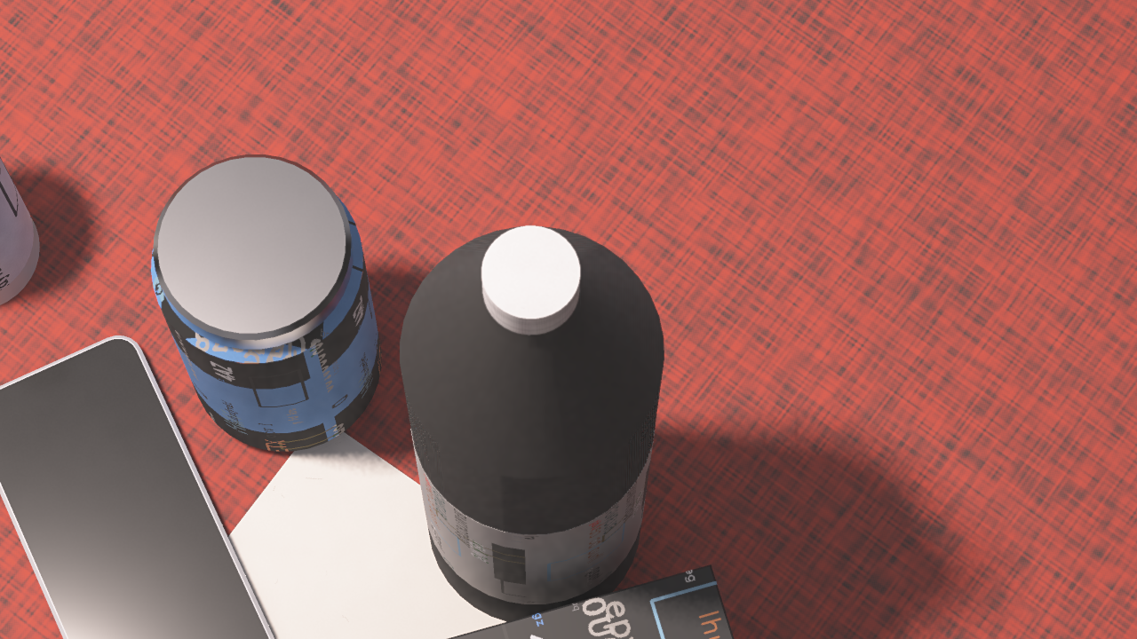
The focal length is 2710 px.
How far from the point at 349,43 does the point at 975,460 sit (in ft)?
1.07

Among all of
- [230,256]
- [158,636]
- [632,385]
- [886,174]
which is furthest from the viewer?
[886,174]

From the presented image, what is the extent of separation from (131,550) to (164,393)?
0.07 meters

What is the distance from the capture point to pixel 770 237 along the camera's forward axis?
3.808ft

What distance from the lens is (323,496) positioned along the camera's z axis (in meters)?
1.12

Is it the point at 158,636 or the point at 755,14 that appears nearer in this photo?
the point at 158,636

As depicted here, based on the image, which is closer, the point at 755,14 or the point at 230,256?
the point at 230,256

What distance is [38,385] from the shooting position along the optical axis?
1.13m

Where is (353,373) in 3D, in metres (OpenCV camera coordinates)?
(-0.085, 0.021, 1.073)

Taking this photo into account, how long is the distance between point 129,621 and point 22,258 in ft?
0.53

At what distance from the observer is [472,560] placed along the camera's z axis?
1025mm

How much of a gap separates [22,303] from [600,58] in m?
0.27

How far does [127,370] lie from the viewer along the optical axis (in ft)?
3.71

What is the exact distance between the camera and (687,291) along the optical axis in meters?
1.15

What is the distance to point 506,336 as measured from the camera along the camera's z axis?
2.759 ft

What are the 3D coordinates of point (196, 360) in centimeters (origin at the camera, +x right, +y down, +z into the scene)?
(-14.1, 1.6, 103.0)

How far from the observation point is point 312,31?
1189 millimetres
